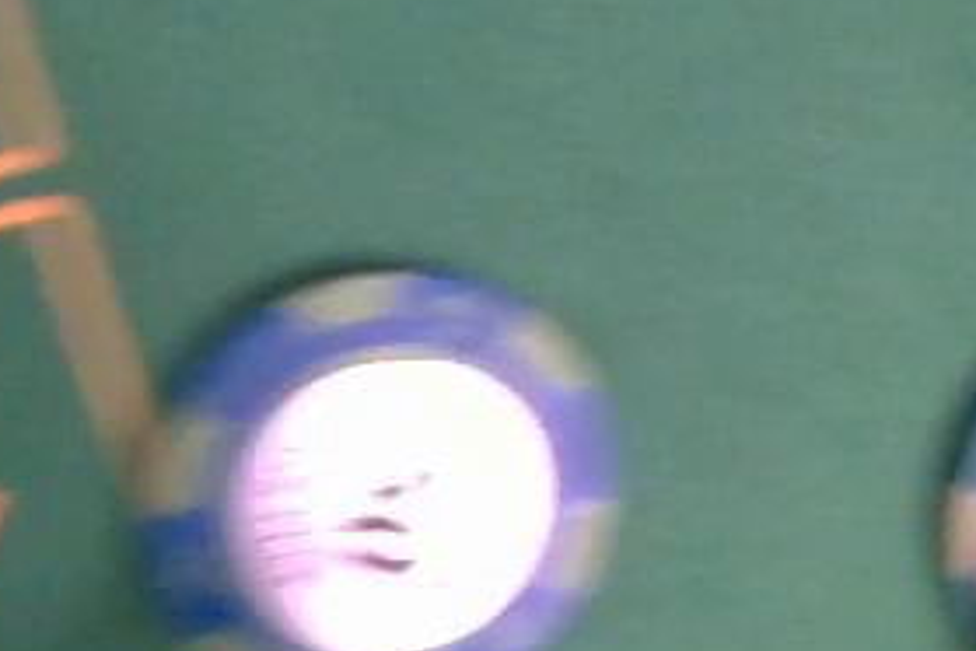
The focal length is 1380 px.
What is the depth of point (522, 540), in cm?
12.0
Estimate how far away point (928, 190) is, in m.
0.131
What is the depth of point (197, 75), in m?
0.107
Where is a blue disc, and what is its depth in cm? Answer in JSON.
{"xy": [383, 488], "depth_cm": 11.5}
